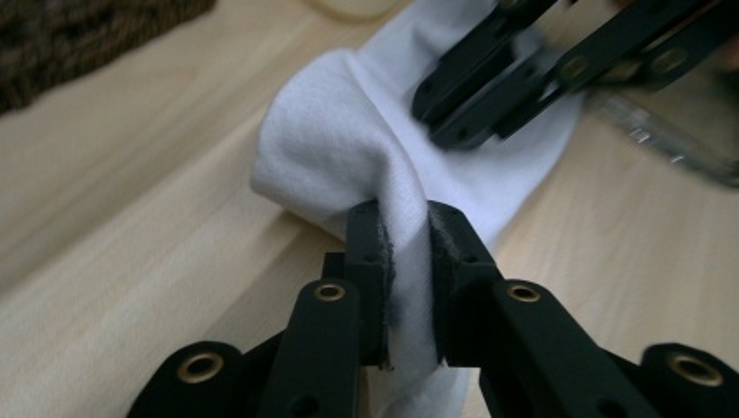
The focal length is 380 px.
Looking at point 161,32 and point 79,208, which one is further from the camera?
point 161,32

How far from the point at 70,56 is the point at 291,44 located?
0.257ft

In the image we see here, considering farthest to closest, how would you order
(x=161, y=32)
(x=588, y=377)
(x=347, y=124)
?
(x=161, y=32) > (x=347, y=124) > (x=588, y=377)

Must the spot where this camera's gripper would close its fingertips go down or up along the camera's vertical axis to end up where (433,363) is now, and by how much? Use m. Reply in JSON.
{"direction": "down", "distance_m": 0.025}

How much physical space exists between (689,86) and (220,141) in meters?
0.263

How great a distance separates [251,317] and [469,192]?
8.0cm

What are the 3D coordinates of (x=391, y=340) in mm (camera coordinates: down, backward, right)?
(28, -81, 5)

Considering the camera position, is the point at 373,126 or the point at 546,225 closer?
the point at 373,126

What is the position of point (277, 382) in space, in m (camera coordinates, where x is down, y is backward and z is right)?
(0.022, -0.048, -0.012)

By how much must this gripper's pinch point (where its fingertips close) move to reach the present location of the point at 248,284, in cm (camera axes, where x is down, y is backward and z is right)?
(1.5, -0.1, -4.6)

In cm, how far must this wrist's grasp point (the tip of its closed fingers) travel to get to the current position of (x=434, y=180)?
2.0

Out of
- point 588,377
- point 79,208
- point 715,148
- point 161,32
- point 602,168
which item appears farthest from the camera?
point 715,148

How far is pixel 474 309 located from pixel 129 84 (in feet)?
0.452

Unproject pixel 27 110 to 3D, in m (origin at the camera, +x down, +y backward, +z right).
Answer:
(-0.032, -0.120, -0.109)

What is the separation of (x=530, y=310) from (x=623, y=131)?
174mm

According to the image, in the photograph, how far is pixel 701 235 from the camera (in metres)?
0.172

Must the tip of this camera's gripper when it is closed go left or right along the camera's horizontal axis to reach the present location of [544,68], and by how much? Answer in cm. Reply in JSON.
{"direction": "right", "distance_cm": 4.4}

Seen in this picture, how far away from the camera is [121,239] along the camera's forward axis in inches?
4.37

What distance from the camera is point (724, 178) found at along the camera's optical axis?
0.623 ft

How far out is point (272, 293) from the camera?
115 mm

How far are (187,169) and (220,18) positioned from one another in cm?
7.5

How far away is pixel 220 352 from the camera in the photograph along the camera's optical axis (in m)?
0.057

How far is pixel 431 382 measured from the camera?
8.1cm

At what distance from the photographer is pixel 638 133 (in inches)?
7.55

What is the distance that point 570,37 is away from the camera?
0.215 m

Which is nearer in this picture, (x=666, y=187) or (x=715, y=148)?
(x=666, y=187)

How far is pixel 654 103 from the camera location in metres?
0.206
